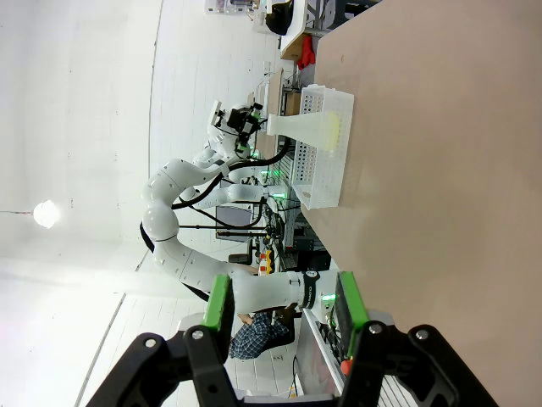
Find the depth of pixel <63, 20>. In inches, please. I'd say 120.5 in.
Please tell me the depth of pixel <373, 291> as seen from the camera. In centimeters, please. 52.7 cm.
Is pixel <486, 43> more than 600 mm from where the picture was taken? no
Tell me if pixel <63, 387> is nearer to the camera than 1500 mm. no
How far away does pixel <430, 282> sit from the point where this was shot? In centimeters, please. 36.9 cm or so.
